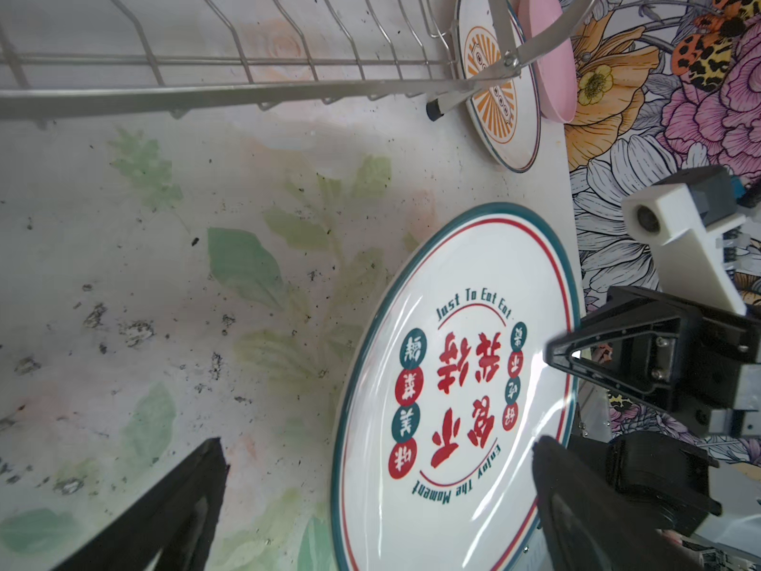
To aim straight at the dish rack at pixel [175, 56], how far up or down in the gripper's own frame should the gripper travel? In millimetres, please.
107 up
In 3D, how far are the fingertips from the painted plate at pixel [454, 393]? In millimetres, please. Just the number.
88
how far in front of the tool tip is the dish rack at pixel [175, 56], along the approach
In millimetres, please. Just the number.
125
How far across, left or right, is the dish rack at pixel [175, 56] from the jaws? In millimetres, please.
98 left
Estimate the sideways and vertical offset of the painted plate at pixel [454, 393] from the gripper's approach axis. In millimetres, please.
41 right, 42 down
